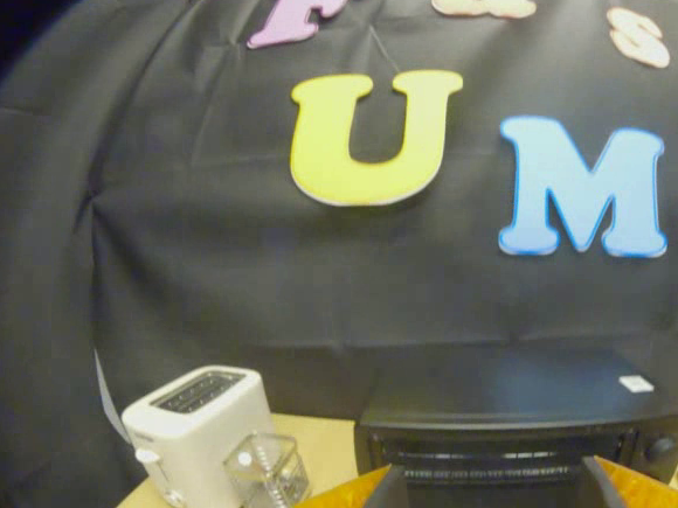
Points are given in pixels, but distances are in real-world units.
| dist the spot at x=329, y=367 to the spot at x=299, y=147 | 18.8 inches. |
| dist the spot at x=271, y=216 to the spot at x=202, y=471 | 19.8 inches. |
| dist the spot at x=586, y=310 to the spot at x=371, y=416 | 19.3 inches. |
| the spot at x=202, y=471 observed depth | 14.5 inches. |
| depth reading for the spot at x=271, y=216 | 28.2 inches. |
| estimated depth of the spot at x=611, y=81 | 22.2 inches. |
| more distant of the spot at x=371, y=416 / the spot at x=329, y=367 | The spot at x=329, y=367. |
